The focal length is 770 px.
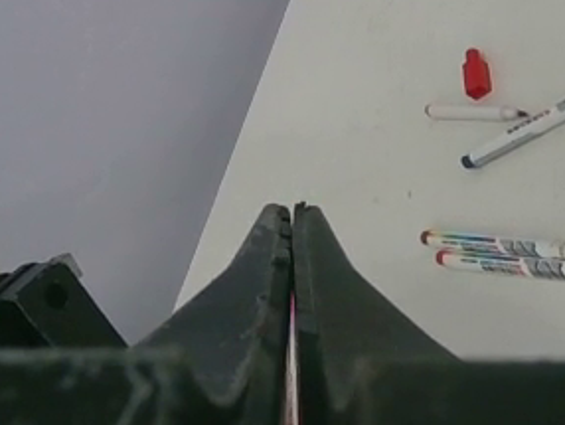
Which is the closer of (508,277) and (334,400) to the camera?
(334,400)

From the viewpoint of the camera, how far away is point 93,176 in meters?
0.782

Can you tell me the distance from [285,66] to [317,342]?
0.668m

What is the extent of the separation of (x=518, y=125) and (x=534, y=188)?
0.040m

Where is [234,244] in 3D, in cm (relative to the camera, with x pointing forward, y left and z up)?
(69.7, 4.3, -2.7)

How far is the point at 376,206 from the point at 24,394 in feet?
1.663

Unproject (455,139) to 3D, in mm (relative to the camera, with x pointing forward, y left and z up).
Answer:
(487, -110, 47)

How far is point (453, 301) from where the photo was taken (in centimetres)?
44.3

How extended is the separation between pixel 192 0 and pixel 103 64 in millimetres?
120

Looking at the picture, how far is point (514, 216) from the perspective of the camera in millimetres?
424

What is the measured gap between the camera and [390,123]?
1.821ft

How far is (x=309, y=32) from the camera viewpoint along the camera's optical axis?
28.26 inches

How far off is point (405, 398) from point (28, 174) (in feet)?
2.496

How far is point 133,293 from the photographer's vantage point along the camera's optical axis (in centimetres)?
81.7

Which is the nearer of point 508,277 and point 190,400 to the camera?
point 190,400

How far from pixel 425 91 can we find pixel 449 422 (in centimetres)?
51.4

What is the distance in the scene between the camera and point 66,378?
35 mm

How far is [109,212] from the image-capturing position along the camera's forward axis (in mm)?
795

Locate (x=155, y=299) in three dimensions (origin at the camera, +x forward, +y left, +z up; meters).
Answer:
(0.813, 0.131, -0.088)

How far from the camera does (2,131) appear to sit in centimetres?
73.5
